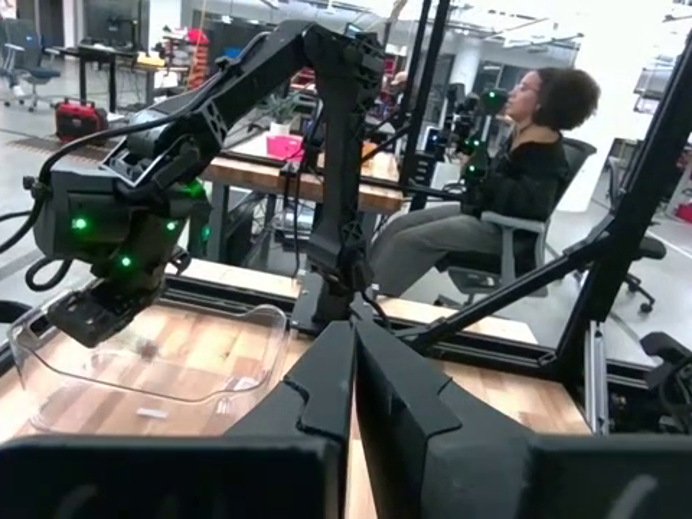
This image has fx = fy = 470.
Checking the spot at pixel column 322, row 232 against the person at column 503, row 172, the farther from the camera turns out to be the person at column 503, row 172.
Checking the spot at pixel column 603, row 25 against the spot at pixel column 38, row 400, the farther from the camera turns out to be the spot at pixel column 603, row 25.
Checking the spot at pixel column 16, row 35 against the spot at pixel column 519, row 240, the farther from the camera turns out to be the spot at pixel column 16, row 35.
